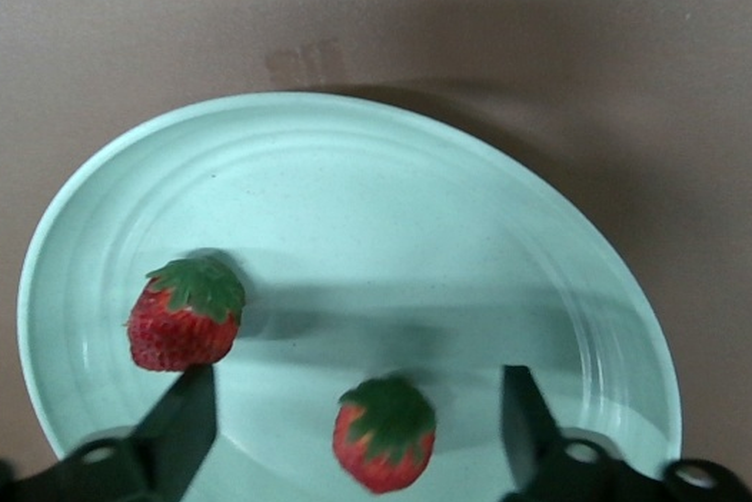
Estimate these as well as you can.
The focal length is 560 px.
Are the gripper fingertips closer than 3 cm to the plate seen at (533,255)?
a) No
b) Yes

a) No

